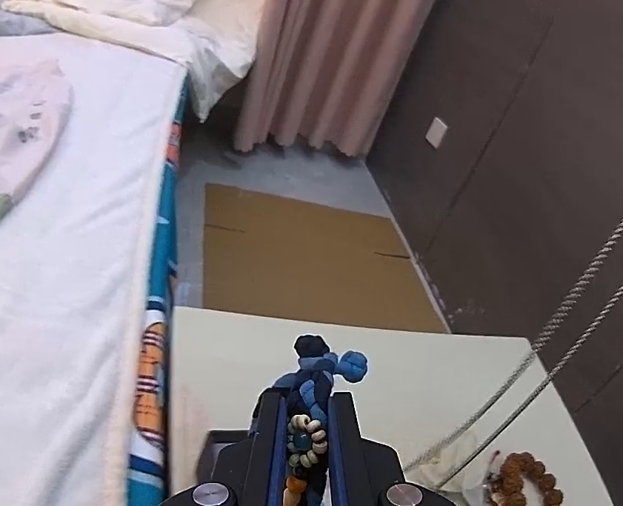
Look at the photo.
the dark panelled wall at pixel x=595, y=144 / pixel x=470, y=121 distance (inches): 20
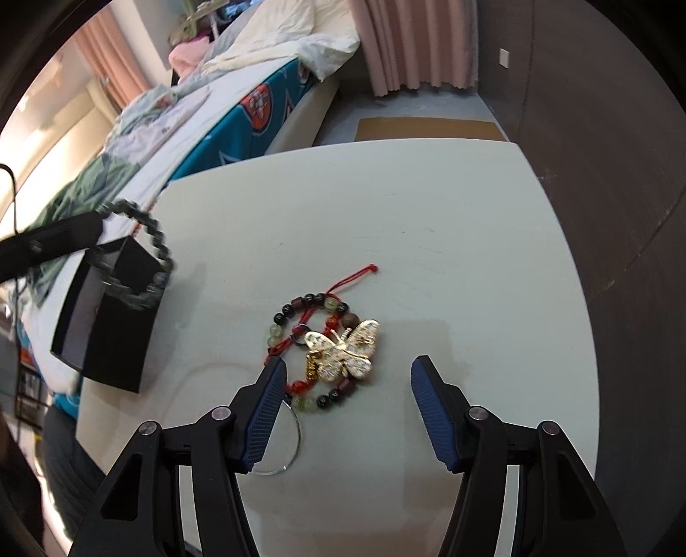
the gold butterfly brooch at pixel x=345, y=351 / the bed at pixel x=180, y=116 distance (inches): 30
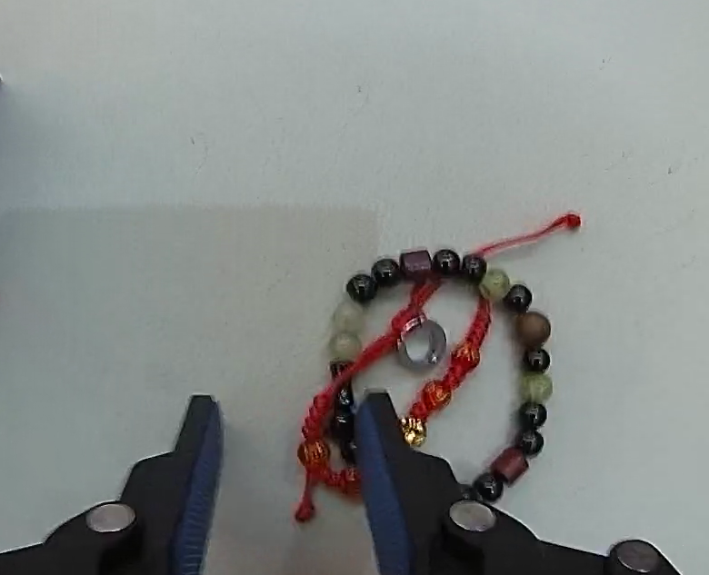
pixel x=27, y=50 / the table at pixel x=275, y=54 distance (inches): 3
